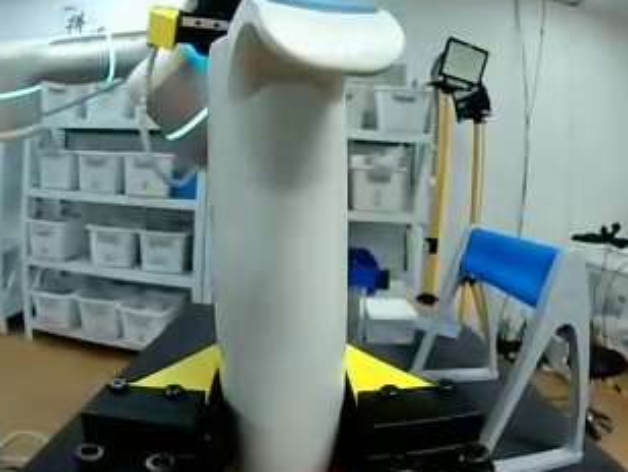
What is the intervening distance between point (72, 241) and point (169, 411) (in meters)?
2.647

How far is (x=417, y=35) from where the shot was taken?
2603 millimetres

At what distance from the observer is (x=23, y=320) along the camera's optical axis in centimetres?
251.0

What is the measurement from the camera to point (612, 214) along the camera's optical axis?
274.5 cm

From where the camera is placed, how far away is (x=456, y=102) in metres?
2.362

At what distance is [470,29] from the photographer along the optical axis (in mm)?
2601

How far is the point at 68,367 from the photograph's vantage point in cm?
202.0

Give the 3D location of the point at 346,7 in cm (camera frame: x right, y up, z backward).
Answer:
(0.6, 3.8, -6.4)

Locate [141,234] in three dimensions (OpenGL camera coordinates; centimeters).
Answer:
(-95.7, -0.6, -225.3)

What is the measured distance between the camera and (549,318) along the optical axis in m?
0.385

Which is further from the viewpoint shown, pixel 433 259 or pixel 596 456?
pixel 433 259

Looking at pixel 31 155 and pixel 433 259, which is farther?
pixel 31 155

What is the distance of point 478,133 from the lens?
7.421ft

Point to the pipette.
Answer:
(281, 226)

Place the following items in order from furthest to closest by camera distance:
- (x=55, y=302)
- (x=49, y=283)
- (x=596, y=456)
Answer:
(x=49, y=283)
(x=55, y=302)
(x=596, y=456)

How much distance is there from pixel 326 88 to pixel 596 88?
356.1 cm

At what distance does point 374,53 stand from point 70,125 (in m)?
2.565

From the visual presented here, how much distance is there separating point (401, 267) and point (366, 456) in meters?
2.762
